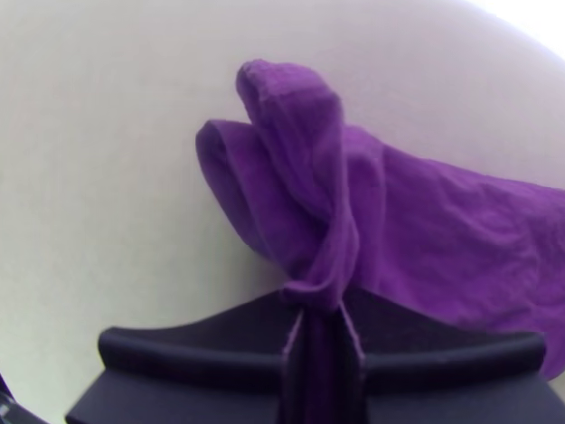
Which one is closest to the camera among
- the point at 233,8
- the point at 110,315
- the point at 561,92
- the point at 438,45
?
the point at 110,315

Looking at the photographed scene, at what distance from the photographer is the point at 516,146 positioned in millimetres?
193

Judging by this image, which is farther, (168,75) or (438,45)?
(438,45)

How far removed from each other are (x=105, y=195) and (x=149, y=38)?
0.300ft

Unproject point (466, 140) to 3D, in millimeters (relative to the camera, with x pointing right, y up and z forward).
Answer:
(124, 49, 182)

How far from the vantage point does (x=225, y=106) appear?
154 mm

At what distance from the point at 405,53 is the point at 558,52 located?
26.6 centimetres

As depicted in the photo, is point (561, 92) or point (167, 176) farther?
point (561, 92)

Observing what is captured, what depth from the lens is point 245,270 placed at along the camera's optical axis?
151mm

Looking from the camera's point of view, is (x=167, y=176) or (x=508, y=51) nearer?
(x=167, y=176)

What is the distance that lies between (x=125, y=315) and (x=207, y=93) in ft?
0.397

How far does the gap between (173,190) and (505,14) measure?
342 mm

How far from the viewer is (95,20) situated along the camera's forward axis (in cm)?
14.1

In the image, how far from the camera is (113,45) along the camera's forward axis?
144 millimetres

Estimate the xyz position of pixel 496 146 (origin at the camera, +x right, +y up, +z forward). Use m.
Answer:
(0.157, 0.049, 0.188)

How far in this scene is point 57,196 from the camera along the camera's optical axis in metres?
0.135

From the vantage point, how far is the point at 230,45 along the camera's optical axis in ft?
0.513

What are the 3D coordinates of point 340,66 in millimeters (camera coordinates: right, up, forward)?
(32, 86, 167)

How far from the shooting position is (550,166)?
0.661ft

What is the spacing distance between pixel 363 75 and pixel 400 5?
7.9 centimetres

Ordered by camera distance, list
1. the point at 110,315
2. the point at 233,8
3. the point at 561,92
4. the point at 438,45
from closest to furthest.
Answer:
the point at 110,315 → the point at 233,8 → the point at 438,45 → the point at 561,92

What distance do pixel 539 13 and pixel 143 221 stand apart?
47.1 cm

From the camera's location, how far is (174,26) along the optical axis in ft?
0.495
